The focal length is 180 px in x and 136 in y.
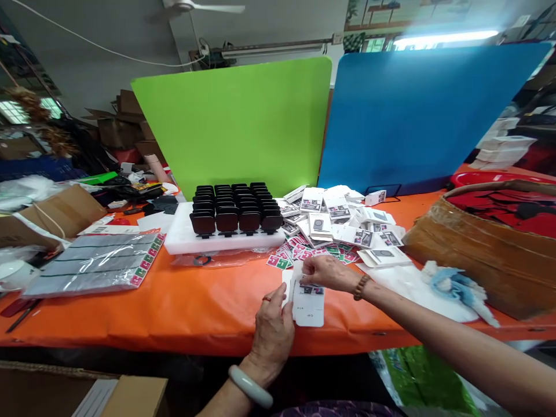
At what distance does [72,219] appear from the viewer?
627 millimetres

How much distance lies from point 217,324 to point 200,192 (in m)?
0.484

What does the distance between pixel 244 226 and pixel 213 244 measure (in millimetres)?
114

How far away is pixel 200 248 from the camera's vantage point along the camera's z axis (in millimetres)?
504

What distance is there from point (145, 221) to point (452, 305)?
1.010m

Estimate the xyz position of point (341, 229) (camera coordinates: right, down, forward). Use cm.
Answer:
(18.3, 8.5, 57.0)

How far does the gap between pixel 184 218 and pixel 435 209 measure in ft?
2.237

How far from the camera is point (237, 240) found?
0.534 metres

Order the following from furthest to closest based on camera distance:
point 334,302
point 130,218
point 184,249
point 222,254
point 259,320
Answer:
point 130,218 > point 222,254 > point 184,249 > point 334,302 > point 259,320

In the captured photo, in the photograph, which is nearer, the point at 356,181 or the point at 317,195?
the point at 317,195

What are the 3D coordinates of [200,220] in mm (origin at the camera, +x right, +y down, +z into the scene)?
(-213, 43, 479)

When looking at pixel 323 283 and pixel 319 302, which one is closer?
pixel 323 283

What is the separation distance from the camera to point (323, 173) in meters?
0.764

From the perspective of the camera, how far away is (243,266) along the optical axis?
520 millimetres

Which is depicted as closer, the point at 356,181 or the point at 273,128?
the point at 273,128

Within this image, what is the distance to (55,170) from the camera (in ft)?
4.928

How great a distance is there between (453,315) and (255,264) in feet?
1.438

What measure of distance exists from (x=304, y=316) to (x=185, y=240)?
379 mm

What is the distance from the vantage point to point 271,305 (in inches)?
11.84

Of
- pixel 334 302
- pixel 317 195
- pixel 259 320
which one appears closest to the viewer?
pixel 259 320

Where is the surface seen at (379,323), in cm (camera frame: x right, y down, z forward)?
(20.7, 31.6, 40.1)

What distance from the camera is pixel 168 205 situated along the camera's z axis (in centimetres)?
85.7

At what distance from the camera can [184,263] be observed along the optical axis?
0.523 metres
